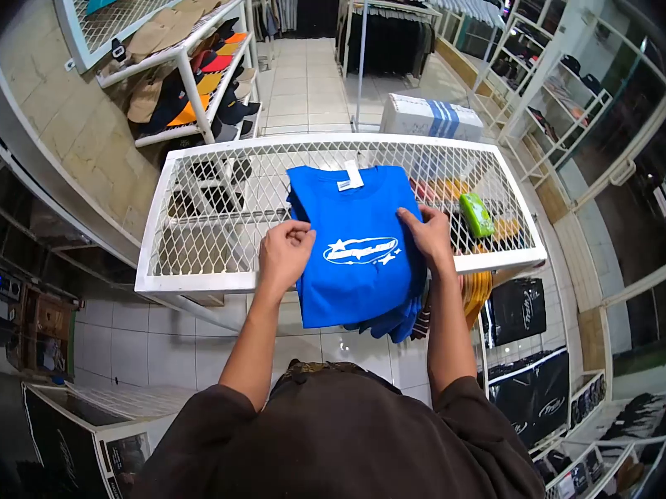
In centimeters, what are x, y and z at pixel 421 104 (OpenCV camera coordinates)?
(53.4, -87.6, 130.6)

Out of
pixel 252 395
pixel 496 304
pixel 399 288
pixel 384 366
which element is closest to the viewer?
pixel 252 395

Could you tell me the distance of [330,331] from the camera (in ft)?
4.605

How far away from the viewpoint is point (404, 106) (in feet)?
4.192

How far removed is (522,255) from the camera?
0.498 m

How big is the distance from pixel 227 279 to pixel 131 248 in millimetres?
451

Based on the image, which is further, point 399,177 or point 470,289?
point 470,289

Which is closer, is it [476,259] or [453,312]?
[453,312]

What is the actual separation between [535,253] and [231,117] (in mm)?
1213

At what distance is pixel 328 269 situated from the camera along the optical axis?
17.71 inches

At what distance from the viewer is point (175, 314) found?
4.449 ft

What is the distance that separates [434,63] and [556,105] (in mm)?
1979

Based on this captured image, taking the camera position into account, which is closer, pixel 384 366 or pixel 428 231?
pixel 428 231

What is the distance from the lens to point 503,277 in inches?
27.27

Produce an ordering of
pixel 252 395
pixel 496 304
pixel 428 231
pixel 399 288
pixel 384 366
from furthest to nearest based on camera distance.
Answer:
pixel 384 366 > pixel 496 304 > pixel 399 288 > pixel 428 231 > pixel 252 395

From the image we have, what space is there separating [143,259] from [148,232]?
6.4 cm

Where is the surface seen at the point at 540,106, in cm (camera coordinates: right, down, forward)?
(197.3, -135.2, 152.9)

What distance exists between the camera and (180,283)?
16.92 inches

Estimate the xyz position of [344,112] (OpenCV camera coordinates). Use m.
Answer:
(0.107, -1.291, 2.171)

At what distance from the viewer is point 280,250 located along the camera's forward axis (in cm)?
37.7

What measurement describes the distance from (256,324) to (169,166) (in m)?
0.499

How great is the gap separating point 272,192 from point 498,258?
52.6cm

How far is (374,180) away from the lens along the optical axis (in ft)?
1.748
